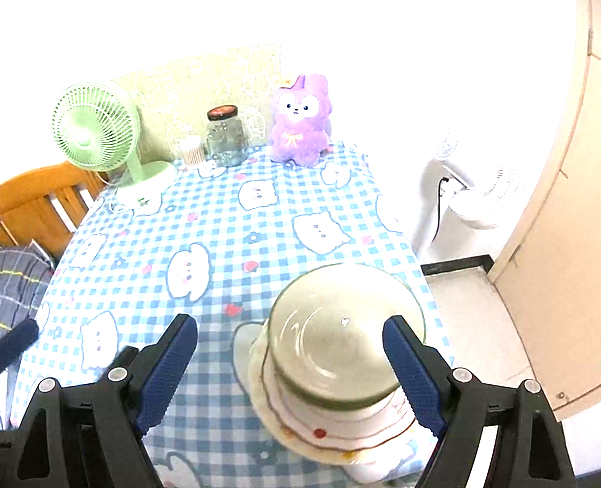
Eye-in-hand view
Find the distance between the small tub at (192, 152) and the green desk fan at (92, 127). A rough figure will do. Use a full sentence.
The distance of the small tub at (192, 152) from the green desk fan at (92, 127) is about 27cm.
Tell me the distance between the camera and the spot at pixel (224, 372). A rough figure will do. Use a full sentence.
The distance from the camera to the spot at pixel (224, 372) is 30cm.
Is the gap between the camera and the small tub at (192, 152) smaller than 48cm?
no
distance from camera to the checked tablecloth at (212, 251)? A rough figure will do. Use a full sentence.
The distance between the lens and the checked tablecloth at (212, 251) is 44cm.
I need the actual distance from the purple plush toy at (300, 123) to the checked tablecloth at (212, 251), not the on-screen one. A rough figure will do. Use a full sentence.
A straight line from the purple plush toy at (300, 123) to the checked tablecloth at (212, 251) would be 33cm long.
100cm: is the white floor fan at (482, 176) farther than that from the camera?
no
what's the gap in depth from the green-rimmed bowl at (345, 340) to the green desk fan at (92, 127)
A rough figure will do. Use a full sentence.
Relative to the camera, the green desk fan at (92, 127) is deeper than the green-rimmed bowl at (345, 340) by 14cm.
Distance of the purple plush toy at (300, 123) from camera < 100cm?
yes
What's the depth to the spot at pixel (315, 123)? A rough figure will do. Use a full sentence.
The spot at pixel (315, 123) is at a depth of 56cm.
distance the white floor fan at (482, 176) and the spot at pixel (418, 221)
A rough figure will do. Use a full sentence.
From the white floor fan at (482, 176) to the spot at pixel (418, 221) it is 41cm.
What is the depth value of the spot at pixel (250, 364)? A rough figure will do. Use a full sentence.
The range from the camera to the spot at pixel (250, 364) is 27cm.
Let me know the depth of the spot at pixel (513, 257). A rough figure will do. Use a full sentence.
The z-distance from the camera to the spot at pixel (513, 257) is 102cm.
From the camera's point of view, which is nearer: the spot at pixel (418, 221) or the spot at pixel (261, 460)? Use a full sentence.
Comparing how far the spot at pixel (418, 221) and the spot at pixel (261, 460) are from the camera, the nearer is the spot at pixel (261, 460).
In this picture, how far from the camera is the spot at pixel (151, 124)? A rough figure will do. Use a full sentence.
The spot at pixel (151, 124) sits 59cm from the camera.
